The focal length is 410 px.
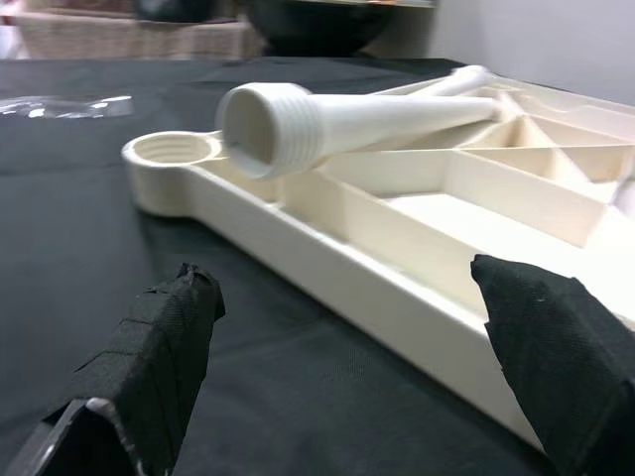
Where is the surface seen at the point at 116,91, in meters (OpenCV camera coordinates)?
(-0.215, -0.155, 0.422)

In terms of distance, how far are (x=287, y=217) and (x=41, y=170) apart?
7.86 inches

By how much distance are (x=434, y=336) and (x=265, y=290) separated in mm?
84

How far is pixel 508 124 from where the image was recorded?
0.35 meters

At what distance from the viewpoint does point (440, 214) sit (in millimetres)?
254

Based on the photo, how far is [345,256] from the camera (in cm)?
17.0

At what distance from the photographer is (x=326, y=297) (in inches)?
7.50

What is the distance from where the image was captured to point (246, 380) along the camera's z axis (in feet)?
0.52

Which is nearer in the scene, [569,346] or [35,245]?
[569,346]

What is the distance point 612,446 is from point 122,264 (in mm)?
207

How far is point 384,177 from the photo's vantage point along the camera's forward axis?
267 mm

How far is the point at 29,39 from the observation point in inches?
32.52

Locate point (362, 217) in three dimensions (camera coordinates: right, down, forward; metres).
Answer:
(0.023, -0.011, 0.216)

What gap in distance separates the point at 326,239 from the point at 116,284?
105mm

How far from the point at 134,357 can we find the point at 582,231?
10.53 inches

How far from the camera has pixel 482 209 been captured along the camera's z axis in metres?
0.27

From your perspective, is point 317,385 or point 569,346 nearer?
point 569,346

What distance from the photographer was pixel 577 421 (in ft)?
0.21

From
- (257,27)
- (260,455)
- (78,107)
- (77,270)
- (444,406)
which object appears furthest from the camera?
(257,27)

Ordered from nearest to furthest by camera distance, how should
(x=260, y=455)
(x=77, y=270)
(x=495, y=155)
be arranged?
(x=260, y=455) → (x=77, y=270) → (x=495, y=155)

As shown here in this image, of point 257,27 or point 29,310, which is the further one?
point 257,27

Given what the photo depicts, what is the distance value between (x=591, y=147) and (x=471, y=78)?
0.14 meters

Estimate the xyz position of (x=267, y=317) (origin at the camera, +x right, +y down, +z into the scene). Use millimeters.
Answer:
(-24, 37, 185)
